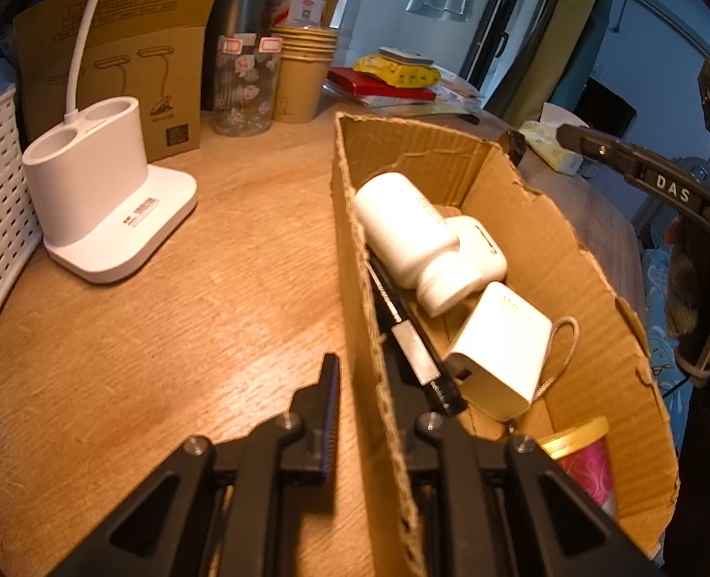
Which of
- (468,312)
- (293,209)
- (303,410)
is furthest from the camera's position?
(293,209)

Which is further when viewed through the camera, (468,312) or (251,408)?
(468,312)

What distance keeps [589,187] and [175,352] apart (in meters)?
0.73

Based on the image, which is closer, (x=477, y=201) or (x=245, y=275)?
(x=245, y=275)

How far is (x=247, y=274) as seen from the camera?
0.15 metres

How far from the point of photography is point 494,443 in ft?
0.23

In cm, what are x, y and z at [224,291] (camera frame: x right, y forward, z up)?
(-6.7, 14.4, -0.2)

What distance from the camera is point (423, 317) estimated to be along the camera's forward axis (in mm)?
159

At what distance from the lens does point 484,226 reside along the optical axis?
0.20m

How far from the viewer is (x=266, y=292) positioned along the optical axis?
0.493 feet

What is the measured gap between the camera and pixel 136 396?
99 millimetres

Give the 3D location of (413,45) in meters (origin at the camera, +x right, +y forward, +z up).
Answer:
(0.458, 1.744, 1.892)

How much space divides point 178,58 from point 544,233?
0.29m

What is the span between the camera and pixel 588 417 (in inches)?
4.21

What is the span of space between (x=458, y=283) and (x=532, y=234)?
72 millimetres

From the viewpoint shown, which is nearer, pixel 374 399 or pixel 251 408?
pixel 374 399

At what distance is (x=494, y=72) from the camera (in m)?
0.88

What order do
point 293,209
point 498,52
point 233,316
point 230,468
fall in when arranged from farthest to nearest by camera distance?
1. point 498,52
2. point 293,209
3. point 233,316
4. point 230,468

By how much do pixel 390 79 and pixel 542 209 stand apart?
1.116 feet

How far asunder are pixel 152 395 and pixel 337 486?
0.284 ft

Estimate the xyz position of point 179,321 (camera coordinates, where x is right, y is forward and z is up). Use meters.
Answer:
(-0.085, 0.127, -0.016)

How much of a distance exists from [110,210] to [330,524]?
8.17 inches

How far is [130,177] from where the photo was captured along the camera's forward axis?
147 millimetres
